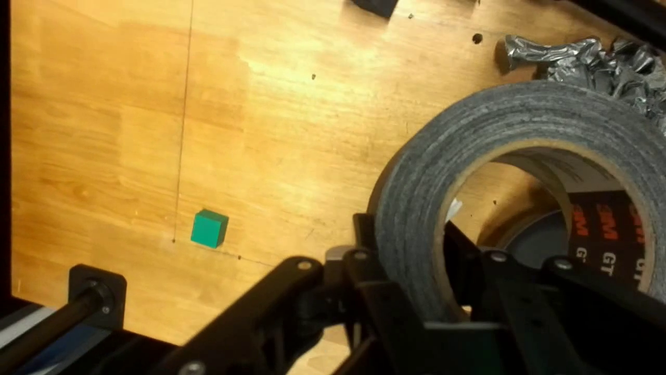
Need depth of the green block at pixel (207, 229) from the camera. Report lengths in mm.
437
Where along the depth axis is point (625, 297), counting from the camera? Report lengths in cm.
10.7
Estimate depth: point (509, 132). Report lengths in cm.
13.9
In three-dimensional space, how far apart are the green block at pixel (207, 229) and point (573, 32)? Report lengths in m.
0.424
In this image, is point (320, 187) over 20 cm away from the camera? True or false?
true
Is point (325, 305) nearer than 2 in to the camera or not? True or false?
false
